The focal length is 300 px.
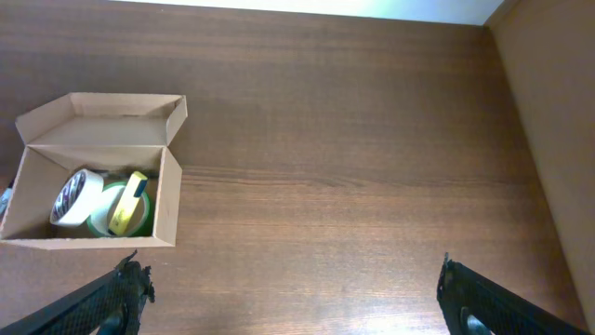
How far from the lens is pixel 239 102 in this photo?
59.6 cm

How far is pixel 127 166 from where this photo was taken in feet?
1.655

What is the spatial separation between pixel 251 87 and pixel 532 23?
613 mm

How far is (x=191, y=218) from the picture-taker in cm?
50.6

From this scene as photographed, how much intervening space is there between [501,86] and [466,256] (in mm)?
413

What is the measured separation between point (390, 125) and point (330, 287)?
336 millimetres

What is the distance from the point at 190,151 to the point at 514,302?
0.541 metres

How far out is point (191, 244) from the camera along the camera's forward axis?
0.491 m

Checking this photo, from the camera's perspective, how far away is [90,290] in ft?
0.234

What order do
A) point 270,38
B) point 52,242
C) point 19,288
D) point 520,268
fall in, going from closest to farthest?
point 52,242, point 19,288, point 520,268, point 270,38

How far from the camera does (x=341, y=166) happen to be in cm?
57.0

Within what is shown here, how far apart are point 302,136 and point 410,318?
0.364 meters

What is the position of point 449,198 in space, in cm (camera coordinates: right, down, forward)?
(29.5, 6.0, 57.2)

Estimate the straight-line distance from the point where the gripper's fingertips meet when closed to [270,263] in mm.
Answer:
419

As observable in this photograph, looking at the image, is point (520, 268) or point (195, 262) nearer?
point (195, 262)

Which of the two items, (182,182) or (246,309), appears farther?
(182,182)

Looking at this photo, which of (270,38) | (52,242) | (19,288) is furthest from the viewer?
(270,38)

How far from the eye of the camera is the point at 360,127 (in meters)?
0.605

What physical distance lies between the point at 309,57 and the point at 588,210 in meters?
0.591

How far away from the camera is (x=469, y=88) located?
2.209 feet

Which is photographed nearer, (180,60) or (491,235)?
(491,235)

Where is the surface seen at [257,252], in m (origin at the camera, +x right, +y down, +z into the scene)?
(-0.062, 0.141, 0.497)

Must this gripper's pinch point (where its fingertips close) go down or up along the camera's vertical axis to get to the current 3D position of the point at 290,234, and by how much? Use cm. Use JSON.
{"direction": "down", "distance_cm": 7.9}

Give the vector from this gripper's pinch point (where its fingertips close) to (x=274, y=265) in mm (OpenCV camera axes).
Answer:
(-32, 126, 398)

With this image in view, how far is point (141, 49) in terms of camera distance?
61.6 centimetres

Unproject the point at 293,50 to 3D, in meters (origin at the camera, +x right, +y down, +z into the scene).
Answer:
(-0.003, -0.253, 0.657)

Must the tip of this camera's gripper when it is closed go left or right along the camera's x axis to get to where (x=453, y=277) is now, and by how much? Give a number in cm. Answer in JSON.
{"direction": "right", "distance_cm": 4.7}
